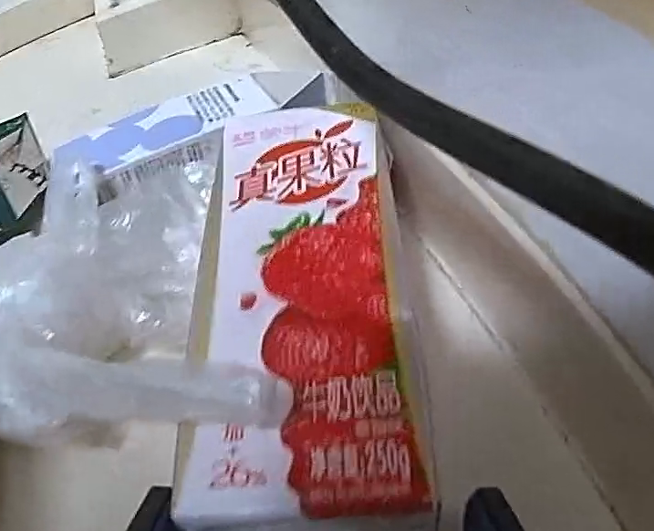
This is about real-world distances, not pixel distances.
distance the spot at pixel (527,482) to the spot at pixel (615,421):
1.2 inches.
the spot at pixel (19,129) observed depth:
8.4 inches.
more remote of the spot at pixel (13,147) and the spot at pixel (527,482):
The spot at pixel (13,147).
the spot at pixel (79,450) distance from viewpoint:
6.0 inches.
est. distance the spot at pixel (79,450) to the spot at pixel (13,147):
5.4 inches.
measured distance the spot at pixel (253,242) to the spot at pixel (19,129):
5.7 inches.
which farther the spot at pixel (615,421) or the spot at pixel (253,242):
The spot at pixel (253,242).
